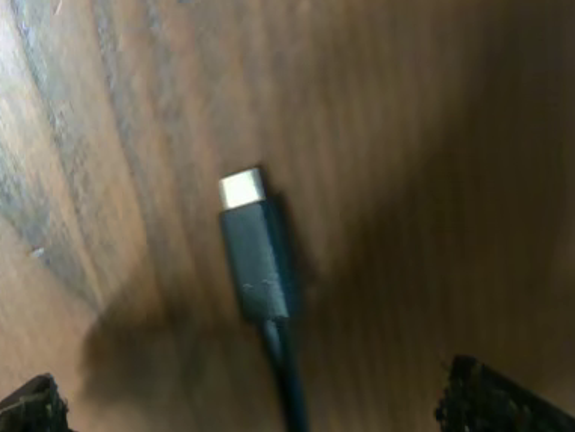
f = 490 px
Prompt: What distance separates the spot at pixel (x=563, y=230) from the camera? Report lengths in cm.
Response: 12.2

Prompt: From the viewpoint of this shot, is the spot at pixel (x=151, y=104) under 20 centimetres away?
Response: Yes.

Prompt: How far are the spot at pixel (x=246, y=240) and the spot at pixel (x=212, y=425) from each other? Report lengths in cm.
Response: 4.9

